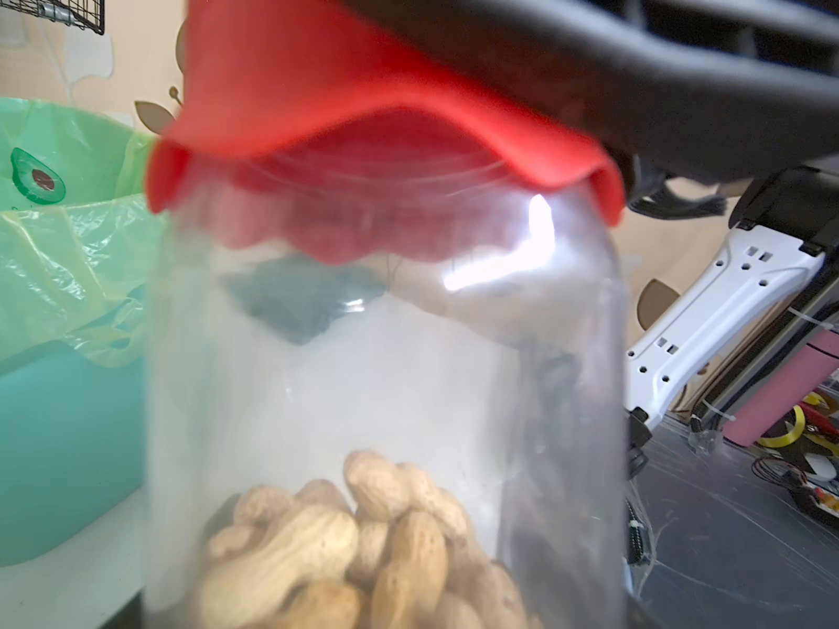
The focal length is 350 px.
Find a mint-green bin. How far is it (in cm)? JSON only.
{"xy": [20, 230], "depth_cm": 15.3}
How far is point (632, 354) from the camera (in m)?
0.36
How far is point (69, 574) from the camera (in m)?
0.26
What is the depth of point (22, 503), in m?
0.23
